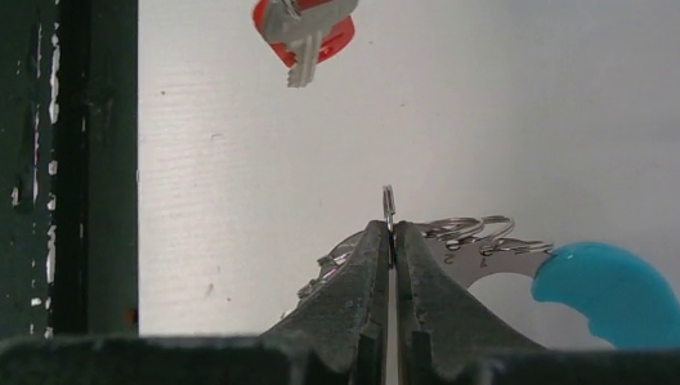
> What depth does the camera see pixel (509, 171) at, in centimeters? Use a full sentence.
Seen from the camera, pixel (509, 171) lies at a depth of 26.7 centimeters.
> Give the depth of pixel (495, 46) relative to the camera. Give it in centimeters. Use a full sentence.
The z-distance from the camera to pixel (495, 46) is 27.7 centimeters.
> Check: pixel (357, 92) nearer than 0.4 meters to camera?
Yes.
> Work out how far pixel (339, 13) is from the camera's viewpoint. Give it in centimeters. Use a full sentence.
From where the picture was taken, pixel (339, 13) is about 12.7 centimeters away.
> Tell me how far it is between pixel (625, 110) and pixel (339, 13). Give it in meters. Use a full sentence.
The distance separating pixel (625, 110) and pixel (339, 13) is roughly 0.200 meters.
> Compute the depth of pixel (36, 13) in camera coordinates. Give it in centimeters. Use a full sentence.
The z-distance from the camera to pixel (36, 13) is 30.3 centimeters.
